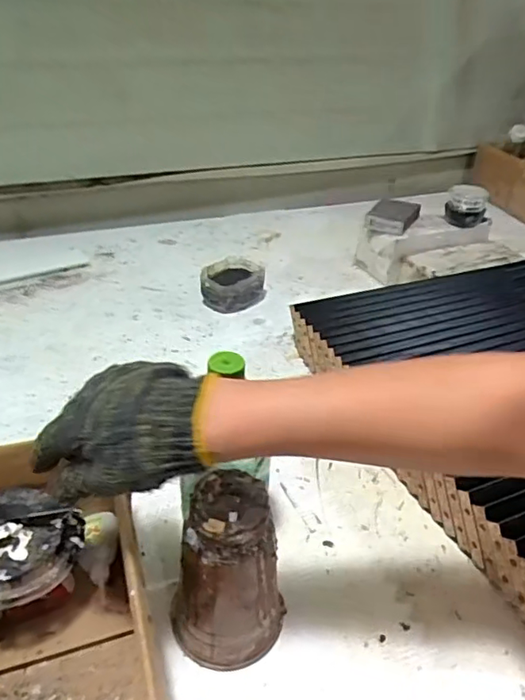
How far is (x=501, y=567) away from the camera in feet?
1.628

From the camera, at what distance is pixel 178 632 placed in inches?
18.06

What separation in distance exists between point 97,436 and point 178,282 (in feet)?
2.230

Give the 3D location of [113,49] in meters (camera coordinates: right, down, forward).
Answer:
(-0.281, -0.564, 1.042)

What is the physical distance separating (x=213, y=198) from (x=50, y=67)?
42.3 cm

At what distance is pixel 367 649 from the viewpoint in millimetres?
464

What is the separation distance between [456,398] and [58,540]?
31.1 cm

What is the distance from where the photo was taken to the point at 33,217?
3.698 feet

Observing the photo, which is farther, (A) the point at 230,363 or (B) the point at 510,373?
(A) the point at 230,363

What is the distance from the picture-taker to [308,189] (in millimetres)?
1385

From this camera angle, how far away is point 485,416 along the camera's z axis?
1.043ft

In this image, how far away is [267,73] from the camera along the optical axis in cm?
118.3

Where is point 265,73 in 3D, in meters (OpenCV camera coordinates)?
(0.006, -0.587, 1.177)

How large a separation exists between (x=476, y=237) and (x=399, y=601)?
73.7 cm

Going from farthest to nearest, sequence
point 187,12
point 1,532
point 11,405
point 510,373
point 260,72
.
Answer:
1. point 260,72
2. point 187,12
3. point 11,405
4. point 1,532
5. point 510,373

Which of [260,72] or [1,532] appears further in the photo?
[260,72]

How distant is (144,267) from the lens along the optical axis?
40.04 inches

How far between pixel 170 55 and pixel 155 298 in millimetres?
505

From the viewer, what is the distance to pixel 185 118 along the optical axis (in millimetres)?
1235

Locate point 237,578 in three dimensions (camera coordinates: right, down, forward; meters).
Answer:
(-0.018, 0.164, 0.396)

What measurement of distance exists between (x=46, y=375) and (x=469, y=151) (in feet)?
4.042

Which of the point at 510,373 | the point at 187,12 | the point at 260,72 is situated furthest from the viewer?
the point at 260,72

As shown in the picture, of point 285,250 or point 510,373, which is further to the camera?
point 285,250
